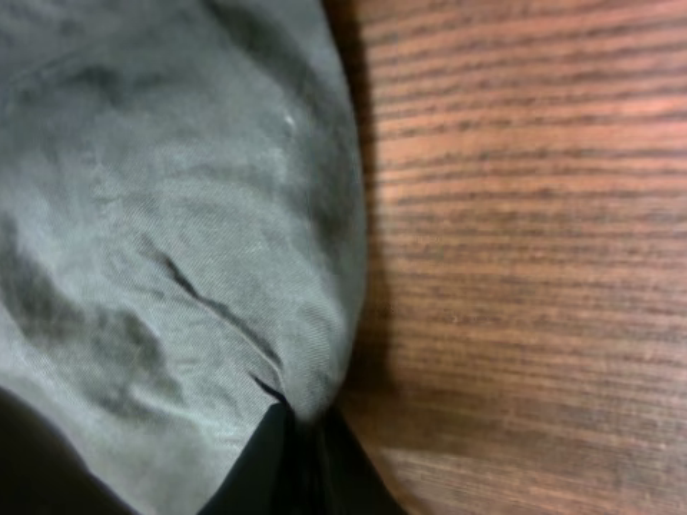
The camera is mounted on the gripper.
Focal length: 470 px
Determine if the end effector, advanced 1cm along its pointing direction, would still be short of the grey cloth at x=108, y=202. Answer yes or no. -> yes
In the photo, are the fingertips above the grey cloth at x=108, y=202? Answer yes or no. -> no
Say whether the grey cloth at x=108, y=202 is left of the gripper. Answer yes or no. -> yes
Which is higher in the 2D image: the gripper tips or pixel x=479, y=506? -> the gripper tips
